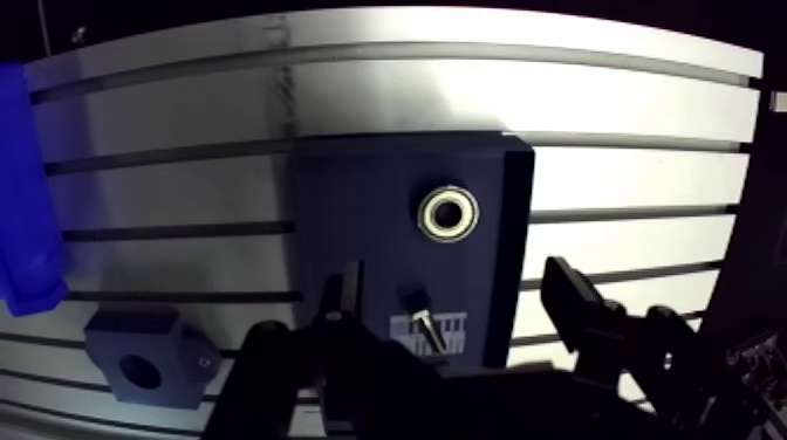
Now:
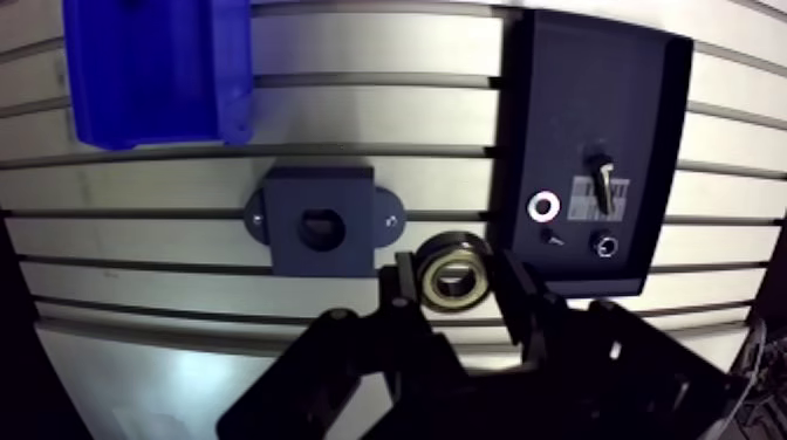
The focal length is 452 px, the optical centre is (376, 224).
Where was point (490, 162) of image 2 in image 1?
[289, 305]
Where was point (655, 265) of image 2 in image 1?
hidden
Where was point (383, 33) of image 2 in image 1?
[159, 186]
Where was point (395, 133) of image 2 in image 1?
[191, 282]
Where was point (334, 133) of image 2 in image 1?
[138, 283]
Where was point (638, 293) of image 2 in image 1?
hidden
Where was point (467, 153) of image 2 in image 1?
[271, 295]
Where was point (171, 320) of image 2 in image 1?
[65, 419]
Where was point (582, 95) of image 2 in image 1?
[386, 231]
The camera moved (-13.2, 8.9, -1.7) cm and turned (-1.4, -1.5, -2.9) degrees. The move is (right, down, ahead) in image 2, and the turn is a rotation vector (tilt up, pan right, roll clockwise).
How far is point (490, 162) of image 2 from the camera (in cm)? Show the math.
Same point in image 1: (289, 305)
Lens distortion: small
Corrected for the turn = (289, 305) rotated by (1.4, 1.5, 2.9) degrees = (298, 289)
Disparity in x = 298 - 490 = -192 px
Pixels from centre = 298 - 376 = -78 px
Depth = (focal length * move right - pixels from centre * move ahead) / disparity = (452 * (-13.2) - (-78) * (-1.7)) / (-192) = (-5966.4 - 132.6) / (-192) = -6099 / (-192) = 31.8 cm
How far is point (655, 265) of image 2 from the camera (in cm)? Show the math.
Same point in image 1: hidden, so can't triangulate
Estimated depth ~ 34.6 cm
